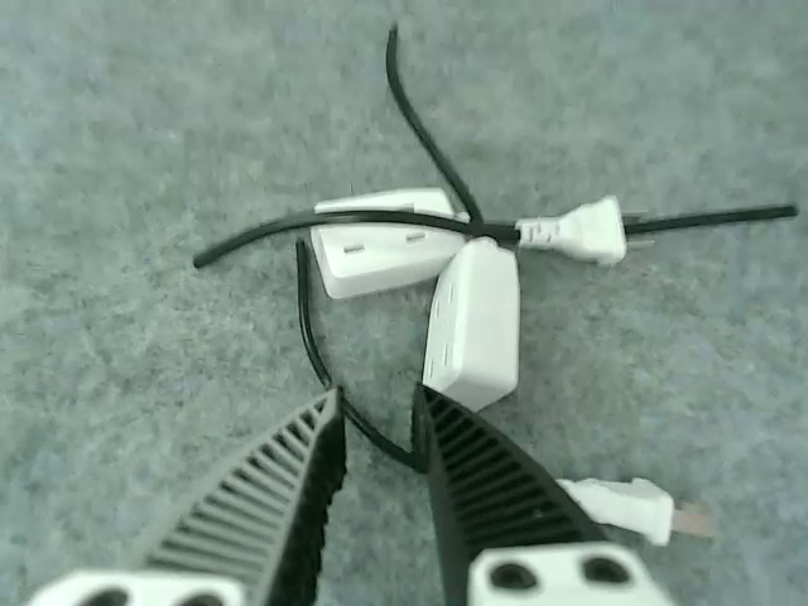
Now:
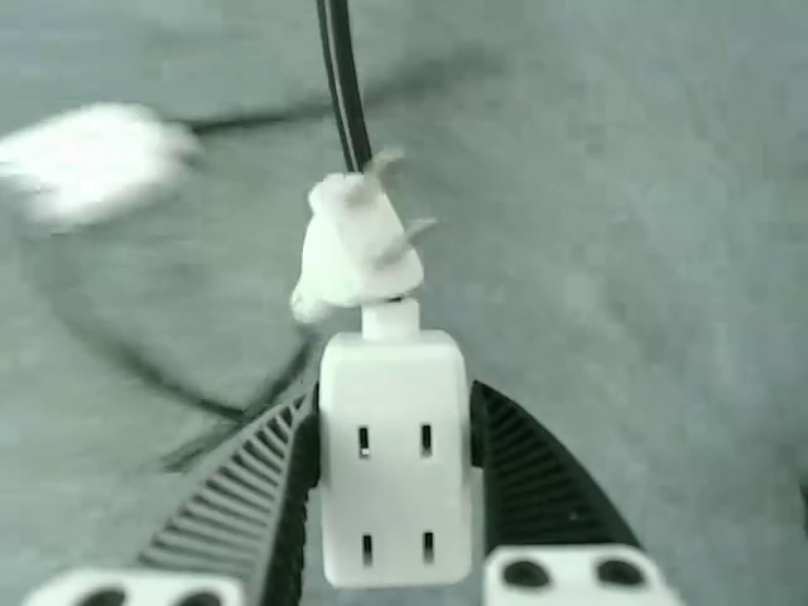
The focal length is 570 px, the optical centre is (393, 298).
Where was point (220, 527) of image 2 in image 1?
on the gripper
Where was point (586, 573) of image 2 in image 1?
on the gripper
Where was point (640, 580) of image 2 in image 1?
on the gripper
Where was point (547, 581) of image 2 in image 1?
on the gripper
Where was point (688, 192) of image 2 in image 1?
out of view
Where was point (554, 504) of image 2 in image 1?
on the gripper
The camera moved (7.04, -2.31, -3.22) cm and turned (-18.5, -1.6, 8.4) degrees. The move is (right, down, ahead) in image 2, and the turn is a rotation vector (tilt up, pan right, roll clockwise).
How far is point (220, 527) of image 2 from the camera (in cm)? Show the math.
Match in image 1: it moves with the camera, so can't triangulate
Depth by eye ≈ 8.5 cm
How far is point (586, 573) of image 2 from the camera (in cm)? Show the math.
Match in image 1: it moves with the camera, so can't triangulate
Depth by eye ≈ 7.3 cm
